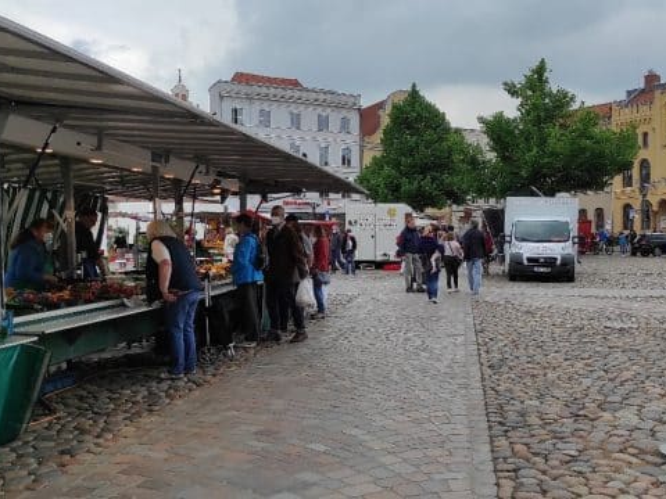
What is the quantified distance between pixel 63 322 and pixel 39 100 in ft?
6.26

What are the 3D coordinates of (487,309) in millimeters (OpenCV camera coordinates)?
(3048, 1190, 15802)

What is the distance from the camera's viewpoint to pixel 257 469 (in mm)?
5318

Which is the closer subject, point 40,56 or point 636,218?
point 40,56

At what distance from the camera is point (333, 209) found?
5780 cm

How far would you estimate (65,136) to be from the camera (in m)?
9.54

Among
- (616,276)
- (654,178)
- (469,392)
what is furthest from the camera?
(654,178)

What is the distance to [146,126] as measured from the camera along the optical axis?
9.05 metres

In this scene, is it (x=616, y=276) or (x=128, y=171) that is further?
(x=616, y=276)

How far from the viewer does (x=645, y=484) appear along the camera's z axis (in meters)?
5.01

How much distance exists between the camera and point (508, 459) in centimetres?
561

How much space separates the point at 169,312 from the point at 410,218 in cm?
1106

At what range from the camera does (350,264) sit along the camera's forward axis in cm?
2899

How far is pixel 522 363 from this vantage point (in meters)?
9.45

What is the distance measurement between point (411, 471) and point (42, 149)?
5529mm

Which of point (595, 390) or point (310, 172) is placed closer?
point (595, 390)

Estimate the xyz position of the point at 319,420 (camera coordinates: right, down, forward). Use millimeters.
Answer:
(-102, 1383, 6592)

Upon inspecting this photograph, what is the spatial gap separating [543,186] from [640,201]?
2493 centimetres

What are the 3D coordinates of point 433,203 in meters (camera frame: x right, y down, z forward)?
(6.87, -3.17, 55.01)

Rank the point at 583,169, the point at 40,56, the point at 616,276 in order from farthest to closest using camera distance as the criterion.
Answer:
the point at 583,169 → the point at 616,276 → the point at 40,56

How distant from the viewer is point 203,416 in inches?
270

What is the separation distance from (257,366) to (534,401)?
335 cm

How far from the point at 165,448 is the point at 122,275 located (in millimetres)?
6986
